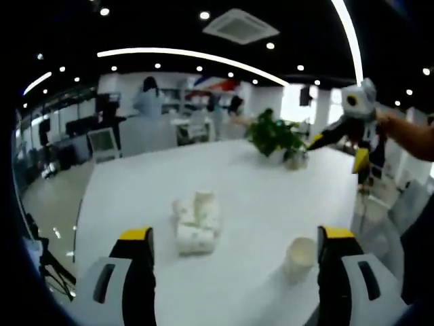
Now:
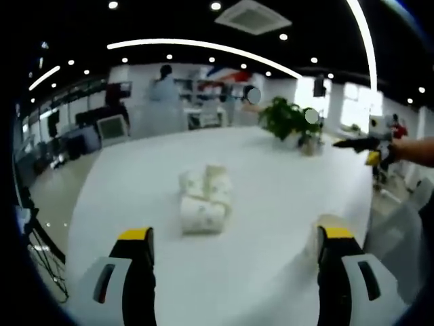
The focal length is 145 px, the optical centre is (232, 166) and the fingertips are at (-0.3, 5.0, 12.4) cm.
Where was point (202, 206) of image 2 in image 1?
[194, 233]
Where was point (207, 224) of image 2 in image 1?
[200, 247]
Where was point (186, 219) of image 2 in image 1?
[181, 243]
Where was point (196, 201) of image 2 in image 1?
[189, 227]
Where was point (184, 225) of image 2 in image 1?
[180, 248]
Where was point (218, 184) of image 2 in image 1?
[208, 210]
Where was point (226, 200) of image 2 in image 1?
[215, 225]
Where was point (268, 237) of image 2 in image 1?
[253, 254]
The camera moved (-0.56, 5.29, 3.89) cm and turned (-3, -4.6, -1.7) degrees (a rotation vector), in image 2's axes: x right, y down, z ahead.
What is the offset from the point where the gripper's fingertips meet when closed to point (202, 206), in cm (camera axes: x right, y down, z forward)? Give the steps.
Same point in image 1: (194, 233)
Lens distortion: too large to triangulate
Depth ≈ 26.5 cm
Right of the camera ≈ -5.7 cm
Down from the camera ≈ 7.6 cm
Offset = (right, down, depth) - fingertips = (-5.7, 7.6, 26.5) - (-0.3, 5.0, 12.4) = (-5.4, 2.6, 14.1) cm
Between the fingers? no
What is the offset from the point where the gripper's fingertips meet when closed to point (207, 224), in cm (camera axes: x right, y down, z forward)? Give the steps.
Same point in image 1: (200, 247)
Lens distortion: too large to triangulate
Depth ≈ 25.5 cm
Right of the camera ≈ -4.6 cm
Down from the camera ≈ 10.9 cm
Offset = (right, down, depth) - fingertips = (-4.6, 10.9, 25.5) - (-0.3, 5.0, 12.4) = (-4.3, 5.9, 13.1) cm
Between the fingers? no
